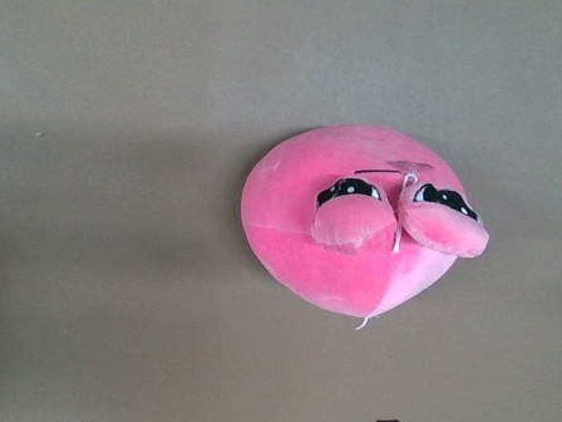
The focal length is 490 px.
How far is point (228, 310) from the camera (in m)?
0.509
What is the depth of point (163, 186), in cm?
47.5
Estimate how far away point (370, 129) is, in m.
0.386
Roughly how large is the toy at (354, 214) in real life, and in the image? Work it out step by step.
Actual size ~ 16.1 cm
Opposite edges: (269, 269), (440, 160)
Apparent size = sqrt((440 - 269)**2 + (269 - 160)**2) = 203 px
